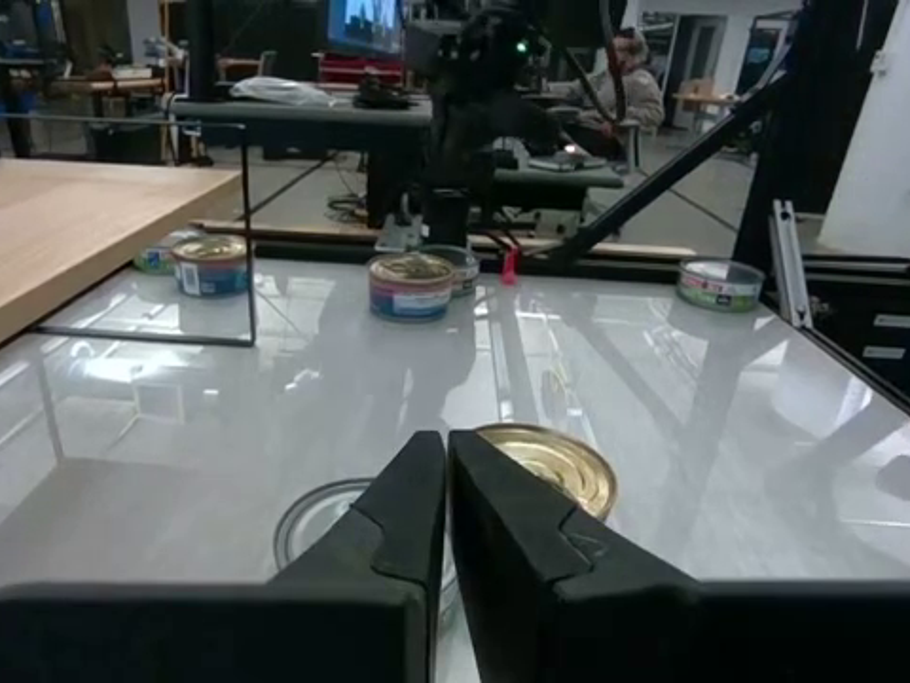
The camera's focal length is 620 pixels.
Prompt: To grab the can at (408, 276) from the side while staying clear of the gold lid at (218, 247), approach from its right or left side, camera's view?
Response: Right.

Prompt: To stop the gold lid at (218, 247) from being pushed sideways into the can at (408, 276), which side of the gold lid at (218, 247) should a stopper go on, right or left, as the camera sees it?
Response: Right.

